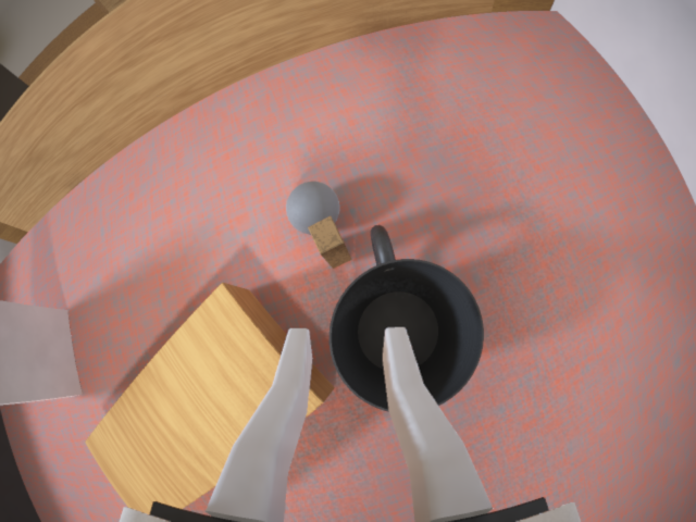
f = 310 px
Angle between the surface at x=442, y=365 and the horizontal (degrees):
85°
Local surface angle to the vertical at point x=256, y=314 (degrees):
0°
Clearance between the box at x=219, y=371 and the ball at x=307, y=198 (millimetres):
65 mm
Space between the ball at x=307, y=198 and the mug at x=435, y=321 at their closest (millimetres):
38 mm
